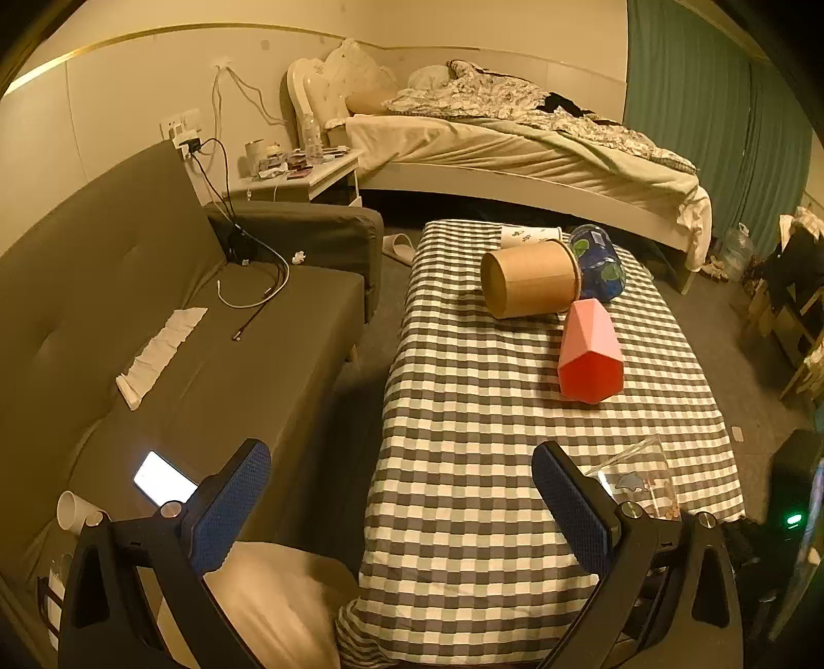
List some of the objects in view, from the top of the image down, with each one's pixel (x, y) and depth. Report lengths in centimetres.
clear plastic bottle: [311, 133]; 91.3 cm
white paper cup: [255, 151]; 90.5 cm
bed: [402, 153]; 122.8 cm
white nightstand: [321, 177]; 92.6 cm
slipper: [398, 247]; 139.2 cm
brown cardboard bucket: [542, 277]; 28.9 cm
blue plastic jar: [604, 278]; 33.5 cm
white tissue strip: [146, 368]; 55.4 cm
clear glass cup: [640, 474]; 20.8 cm
smartphone: [160, 481]; 38.8 cm
bed: [465, 562]; 18.1 cm

